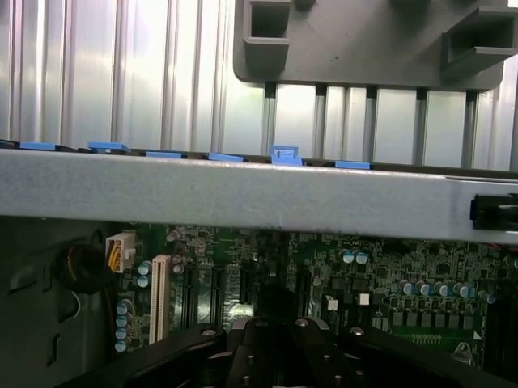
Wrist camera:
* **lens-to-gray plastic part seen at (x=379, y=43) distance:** 9.5 inches.
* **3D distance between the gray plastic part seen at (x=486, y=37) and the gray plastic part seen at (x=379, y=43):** 2.8 inches.
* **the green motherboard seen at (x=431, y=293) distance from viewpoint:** 9.1 inches.
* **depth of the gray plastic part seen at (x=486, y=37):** 8.7 inches.
